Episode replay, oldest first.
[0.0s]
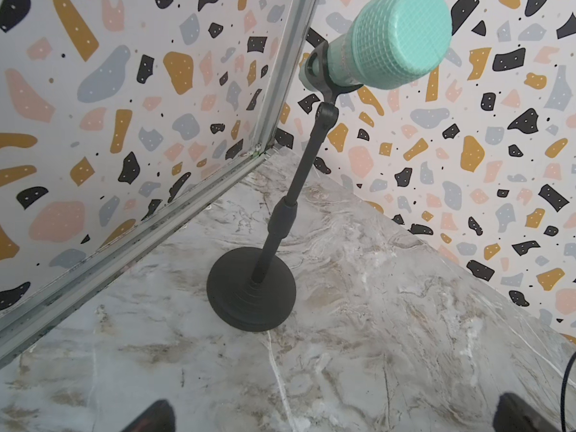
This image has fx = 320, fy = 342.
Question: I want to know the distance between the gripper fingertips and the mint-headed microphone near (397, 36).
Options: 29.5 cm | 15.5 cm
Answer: 15.5 cm

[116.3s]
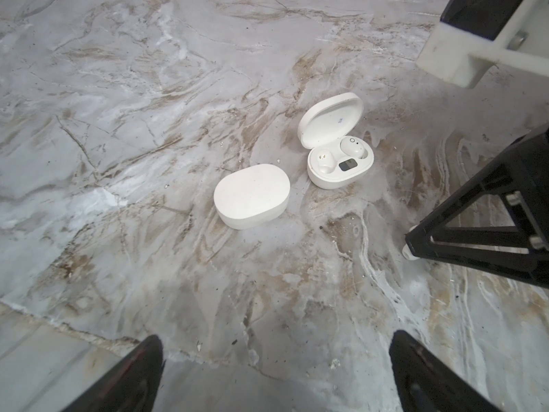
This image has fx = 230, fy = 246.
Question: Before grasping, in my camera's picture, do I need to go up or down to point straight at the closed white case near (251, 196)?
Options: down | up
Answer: up

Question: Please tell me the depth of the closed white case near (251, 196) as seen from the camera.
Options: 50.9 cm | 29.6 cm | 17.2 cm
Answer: 17.2 cm

